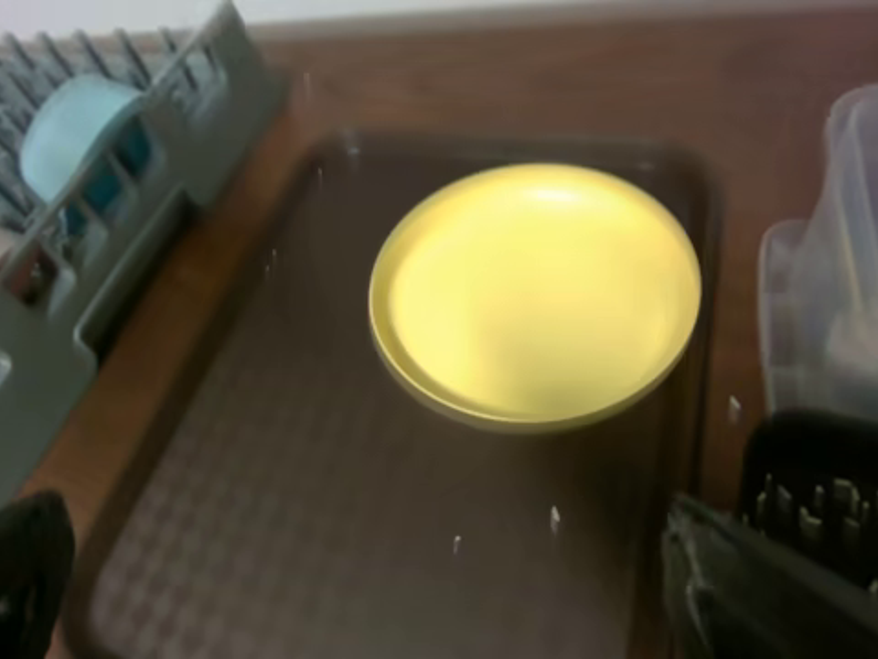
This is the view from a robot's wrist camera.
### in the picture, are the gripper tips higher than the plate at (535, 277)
no

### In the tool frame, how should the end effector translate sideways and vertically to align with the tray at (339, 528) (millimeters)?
left 10 mm, then down 155 mm

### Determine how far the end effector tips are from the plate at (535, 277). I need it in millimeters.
298 mm

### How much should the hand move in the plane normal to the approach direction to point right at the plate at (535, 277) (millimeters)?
right 107 mm, then down 52 mm

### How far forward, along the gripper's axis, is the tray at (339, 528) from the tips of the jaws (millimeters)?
169 mm

